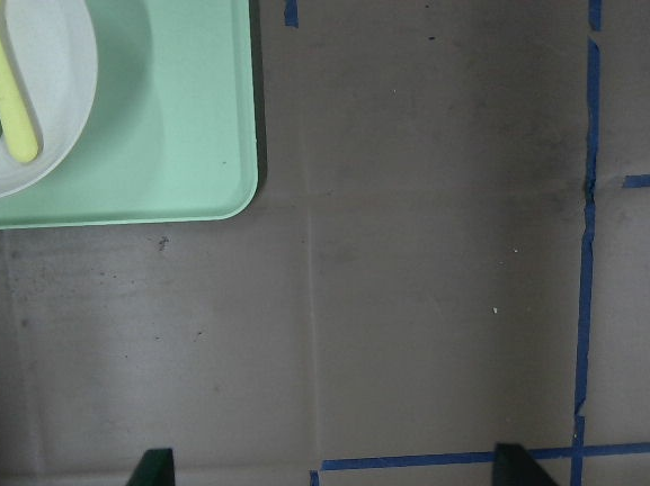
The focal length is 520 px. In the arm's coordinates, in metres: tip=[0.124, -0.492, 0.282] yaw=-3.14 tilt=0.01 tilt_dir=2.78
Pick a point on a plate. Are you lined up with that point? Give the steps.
Plate: pixel (50, 42)
Spot straight below the gripper: (307, 304)
Gap right in the picture ≈ -0.196 m
Gap up in the picture ≈ 0.212 m
Picture right, in the arm's axes = (cos(yaw), sin(yaw)) = (cos(-3.14), sin(-3.14)) = (-1.000, -0.002)
Picture up, in the arm's axes = (-sin(yaw), cos(yaw)) = (0.002, -1.000)
Move = gap right × picture right + gap up × picture up = -0.196 × (-1.000, -0.002) + 0.212 × (0.002, -1.000) = (0.196, -0.212) m
New position = tip + move = (0.124, -0.492) + (0.196, -0.212) = (0.320, -0.704) m
Distance to move = √(0.196² + (-0.212)²) = 0.289 m
Lined up (within 0.02 m)? 0.289 ≥ 0.02, so no
